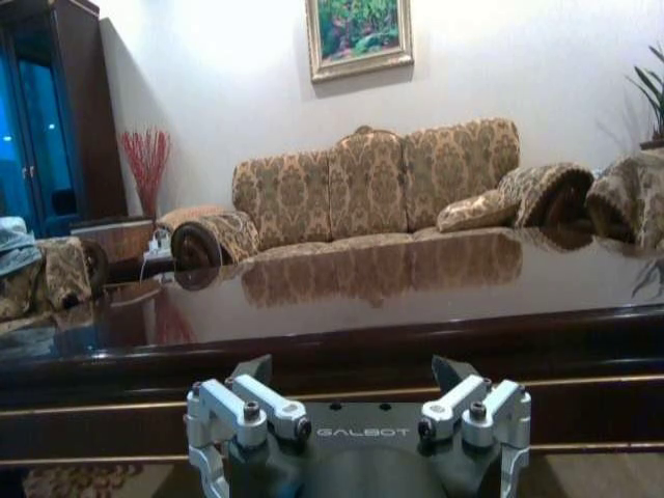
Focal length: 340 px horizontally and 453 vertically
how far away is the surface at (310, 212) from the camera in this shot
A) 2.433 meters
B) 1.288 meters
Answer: A
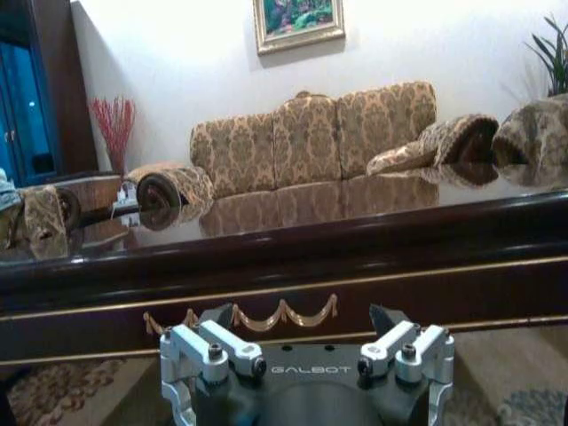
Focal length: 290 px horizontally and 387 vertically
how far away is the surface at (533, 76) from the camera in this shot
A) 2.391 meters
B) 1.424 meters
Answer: A
